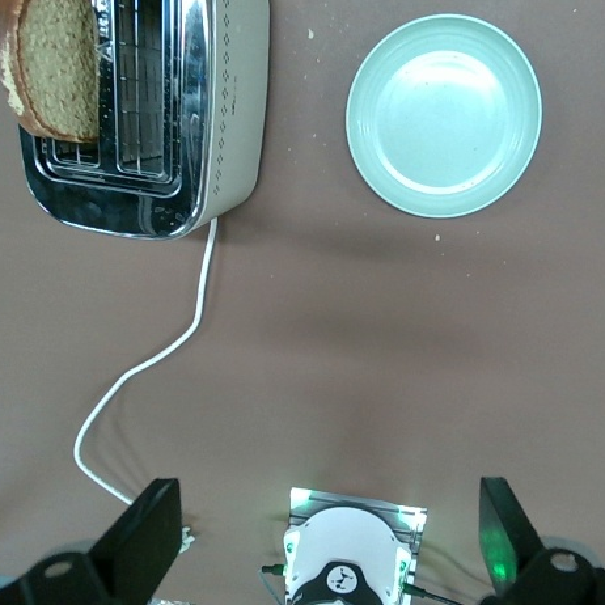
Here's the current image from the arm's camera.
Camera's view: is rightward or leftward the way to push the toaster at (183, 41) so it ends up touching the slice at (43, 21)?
leftward
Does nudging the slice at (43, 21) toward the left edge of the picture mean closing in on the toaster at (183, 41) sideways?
no
